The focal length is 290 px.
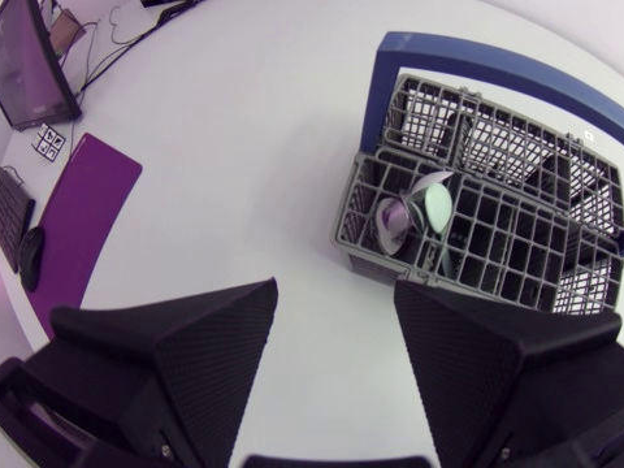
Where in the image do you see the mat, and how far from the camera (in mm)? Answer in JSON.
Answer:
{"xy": [82, 215], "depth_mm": 378}

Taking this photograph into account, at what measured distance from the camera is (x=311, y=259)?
29.6 cm

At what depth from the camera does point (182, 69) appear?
428 millimetres

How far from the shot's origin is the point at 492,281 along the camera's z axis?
155 millimetres

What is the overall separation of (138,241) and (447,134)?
0.371 meters

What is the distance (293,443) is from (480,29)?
2.126ft

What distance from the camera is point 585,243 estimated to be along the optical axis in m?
0.137

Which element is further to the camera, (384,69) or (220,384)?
(384,69)

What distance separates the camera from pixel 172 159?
367mm

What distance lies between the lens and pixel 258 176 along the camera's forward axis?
33.4cm

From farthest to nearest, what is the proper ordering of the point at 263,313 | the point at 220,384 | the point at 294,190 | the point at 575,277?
the point at 294,190, the point at 575,277, the point at 263,313, the point at 220,384

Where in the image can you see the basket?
(492,247)

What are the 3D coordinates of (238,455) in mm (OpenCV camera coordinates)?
(-85, 244, 249)

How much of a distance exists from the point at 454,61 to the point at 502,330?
0.098 metres

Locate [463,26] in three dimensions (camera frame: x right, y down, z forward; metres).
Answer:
(0.250, -0.347, 0.356)

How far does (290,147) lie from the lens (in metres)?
0.337

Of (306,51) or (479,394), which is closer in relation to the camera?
(479,394)

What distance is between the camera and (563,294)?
14.2 centimetres

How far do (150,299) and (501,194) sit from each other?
0.371 metres
